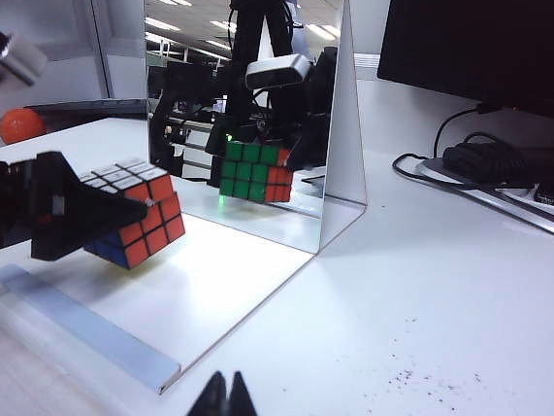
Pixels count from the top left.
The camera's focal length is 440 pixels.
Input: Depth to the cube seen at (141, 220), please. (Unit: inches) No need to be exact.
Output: 12 in
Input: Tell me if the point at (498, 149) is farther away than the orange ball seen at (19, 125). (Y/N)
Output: N
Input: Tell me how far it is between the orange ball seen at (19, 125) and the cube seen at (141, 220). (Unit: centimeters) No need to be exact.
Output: 54 cm
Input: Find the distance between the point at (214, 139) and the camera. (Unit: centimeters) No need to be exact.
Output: 41 cm
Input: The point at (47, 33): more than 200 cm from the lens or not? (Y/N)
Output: N
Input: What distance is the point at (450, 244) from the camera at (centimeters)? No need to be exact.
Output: 37 cm
